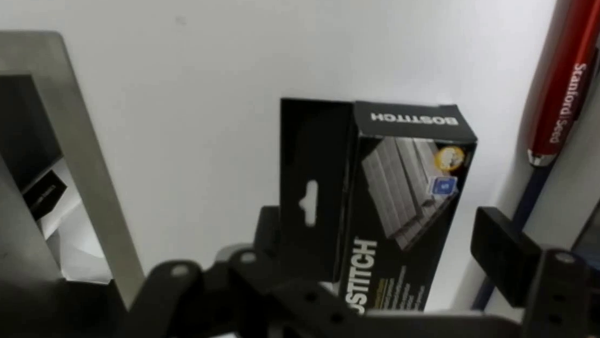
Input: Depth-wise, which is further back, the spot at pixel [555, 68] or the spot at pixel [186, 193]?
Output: spot at pixel [186, 193]
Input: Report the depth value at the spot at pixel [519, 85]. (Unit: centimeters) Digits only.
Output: 15.5
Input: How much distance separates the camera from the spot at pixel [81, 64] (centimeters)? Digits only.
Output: 16.2
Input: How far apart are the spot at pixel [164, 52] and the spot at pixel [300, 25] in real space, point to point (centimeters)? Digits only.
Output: 5.5
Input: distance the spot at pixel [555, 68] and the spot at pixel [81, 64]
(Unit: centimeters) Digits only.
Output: 18.4
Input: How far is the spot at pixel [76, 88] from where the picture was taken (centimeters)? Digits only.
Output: 16.5
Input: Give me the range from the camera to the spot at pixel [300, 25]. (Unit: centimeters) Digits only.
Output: 14.8
